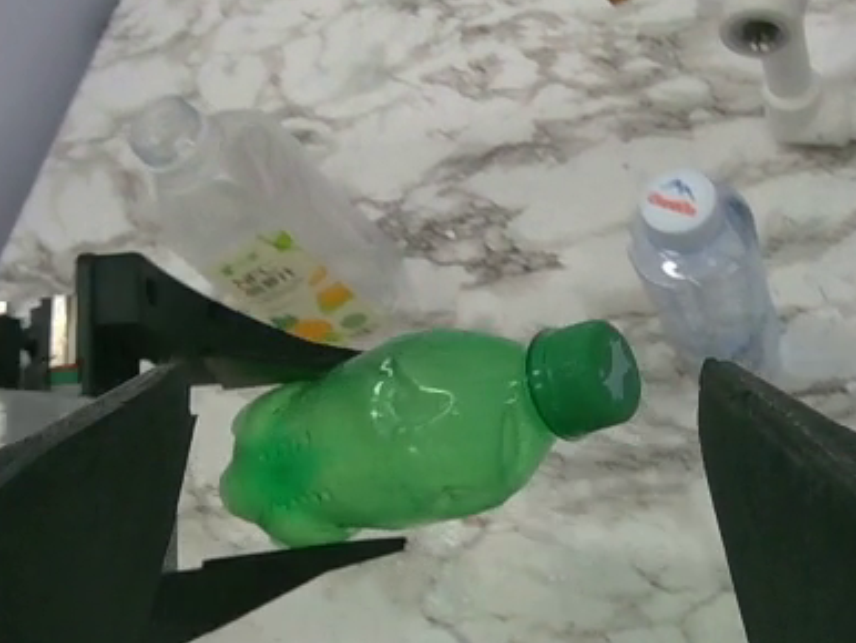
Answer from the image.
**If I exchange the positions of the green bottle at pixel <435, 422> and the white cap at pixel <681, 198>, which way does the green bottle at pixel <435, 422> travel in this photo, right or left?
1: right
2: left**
1

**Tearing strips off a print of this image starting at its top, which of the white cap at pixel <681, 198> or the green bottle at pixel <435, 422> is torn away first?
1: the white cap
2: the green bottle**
1

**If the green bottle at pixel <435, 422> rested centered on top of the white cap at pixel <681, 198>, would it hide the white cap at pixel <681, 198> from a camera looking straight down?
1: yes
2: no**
1

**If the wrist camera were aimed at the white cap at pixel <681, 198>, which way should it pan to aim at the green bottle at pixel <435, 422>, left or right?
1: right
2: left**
2

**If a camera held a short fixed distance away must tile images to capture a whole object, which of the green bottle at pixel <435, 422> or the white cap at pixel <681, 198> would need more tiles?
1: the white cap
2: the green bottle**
2

